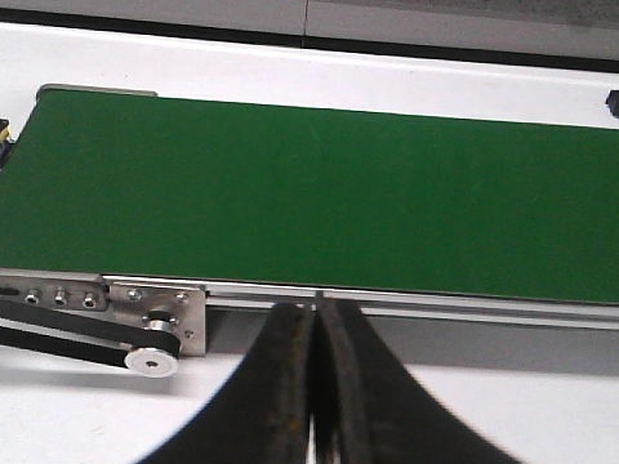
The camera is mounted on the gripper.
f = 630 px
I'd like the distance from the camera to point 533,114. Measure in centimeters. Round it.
56 cm
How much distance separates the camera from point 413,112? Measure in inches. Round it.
21 in
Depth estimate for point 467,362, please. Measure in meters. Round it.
0.39 m
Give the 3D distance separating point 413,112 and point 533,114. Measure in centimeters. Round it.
11 cm
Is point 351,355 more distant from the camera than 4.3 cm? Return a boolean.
True
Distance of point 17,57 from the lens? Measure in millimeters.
548 mm
